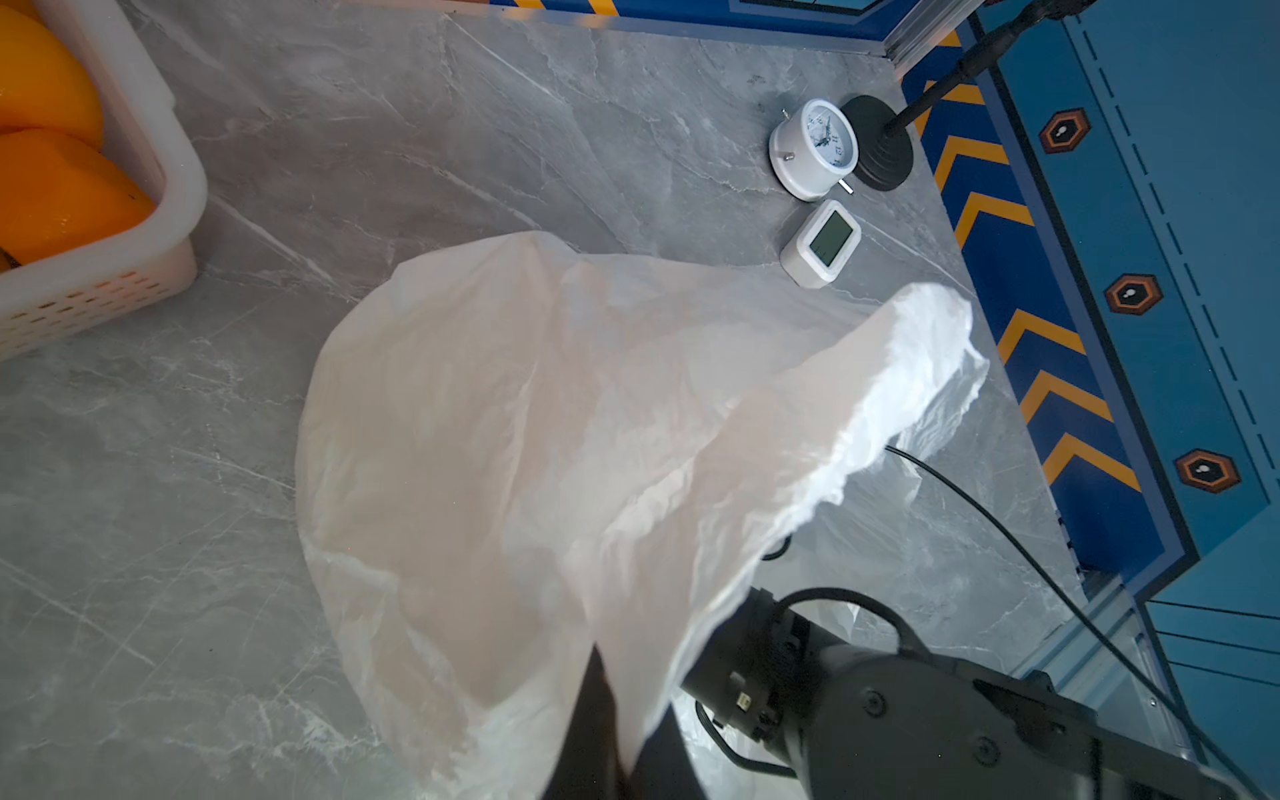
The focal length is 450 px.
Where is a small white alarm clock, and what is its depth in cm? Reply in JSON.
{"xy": [815, 254], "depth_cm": 44.6}
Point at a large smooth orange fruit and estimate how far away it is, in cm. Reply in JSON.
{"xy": [100, 198], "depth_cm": 21.4}
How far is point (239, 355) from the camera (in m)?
0.284
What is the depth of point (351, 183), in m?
0.328
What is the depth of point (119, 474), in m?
0.252
